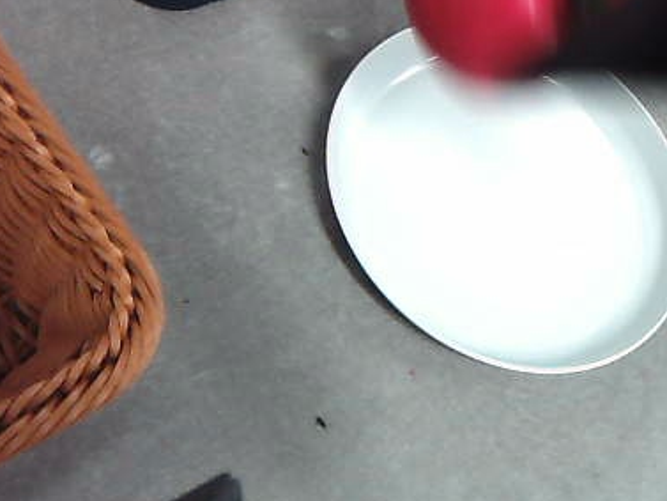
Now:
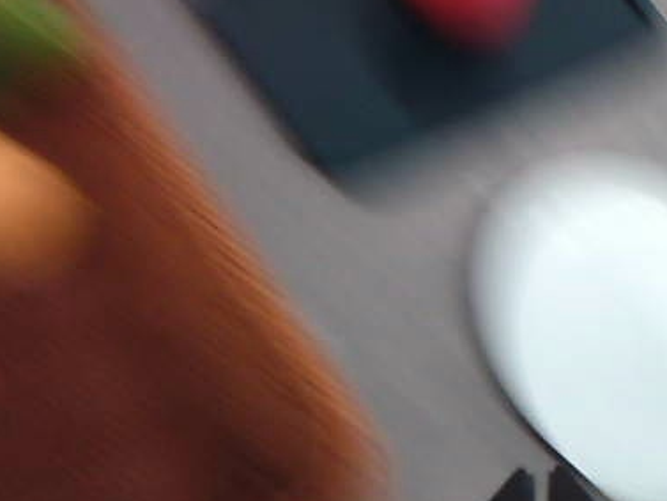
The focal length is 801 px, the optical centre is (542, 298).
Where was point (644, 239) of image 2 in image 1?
hidden
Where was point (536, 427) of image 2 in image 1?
[374, 278]
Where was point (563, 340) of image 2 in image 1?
[406, 184]
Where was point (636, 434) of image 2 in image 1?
[484, 287]
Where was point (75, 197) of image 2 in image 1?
out of view
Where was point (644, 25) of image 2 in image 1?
out of view
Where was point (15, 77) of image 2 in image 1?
out of view
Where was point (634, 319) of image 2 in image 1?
[485, 164]
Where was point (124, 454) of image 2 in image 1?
out of view
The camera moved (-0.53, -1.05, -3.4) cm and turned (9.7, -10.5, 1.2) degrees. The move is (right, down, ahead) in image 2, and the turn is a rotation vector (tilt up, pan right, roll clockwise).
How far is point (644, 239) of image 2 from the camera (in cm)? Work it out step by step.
In image 1: hidden, so can't triangulate
Estimated depth ≈ 46.2 cm
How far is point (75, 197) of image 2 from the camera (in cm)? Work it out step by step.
In image 1: out of view, so can't triangulate
Estimated depth ≈ 37.5 cm
